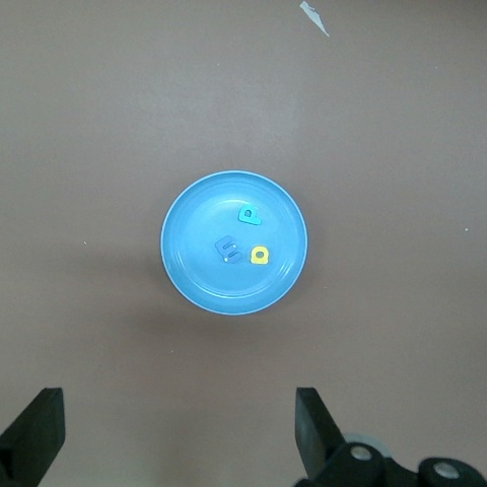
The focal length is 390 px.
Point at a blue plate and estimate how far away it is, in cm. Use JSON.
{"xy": [233, 240], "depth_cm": 55.1}
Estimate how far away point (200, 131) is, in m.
0.534
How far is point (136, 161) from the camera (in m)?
0.541
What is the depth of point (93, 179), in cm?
54.6
